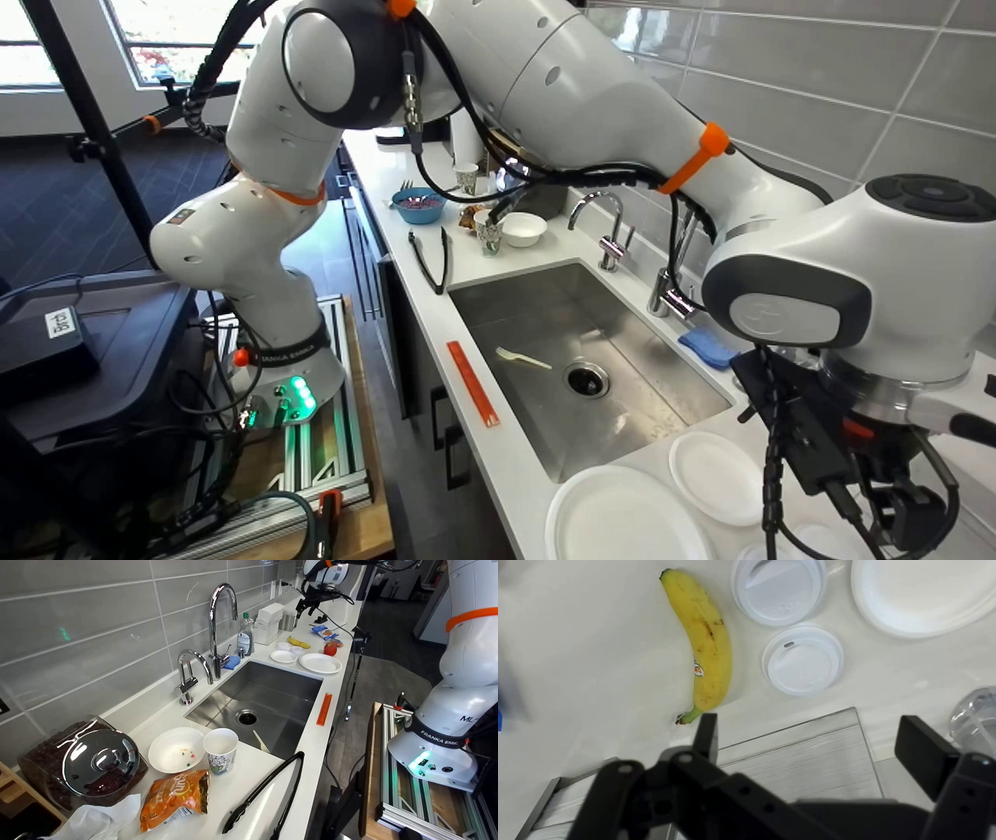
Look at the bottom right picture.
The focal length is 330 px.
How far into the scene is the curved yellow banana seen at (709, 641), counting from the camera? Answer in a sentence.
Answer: The distance between the lens and the curved yellow banana seen at (709, 641) is 13.0 inches.
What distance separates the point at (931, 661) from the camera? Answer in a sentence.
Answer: In camera coordinates, the point at (931, 661) has a depth of 14.3 inches.
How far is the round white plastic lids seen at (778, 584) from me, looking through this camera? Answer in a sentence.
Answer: The camera sees the round white plastic lids seen at (778, 584) at a depth of 12.0 inches.
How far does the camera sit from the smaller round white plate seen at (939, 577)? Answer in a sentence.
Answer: The distance from the camera to the smaller round white plate seen at (939, 577) comes out to 12.0 inches.
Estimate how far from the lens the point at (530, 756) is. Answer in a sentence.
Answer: The camera sees the point at (530, 756) at a depth of 19.2 inches.
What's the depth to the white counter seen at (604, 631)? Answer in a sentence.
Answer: Along the camera's viewing axis, the white counter seen at (604, 631) is 14.1 inches out.
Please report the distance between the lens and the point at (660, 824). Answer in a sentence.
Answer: The estimated depth of the point at (660, 824) from the camera is 4.6 inches.
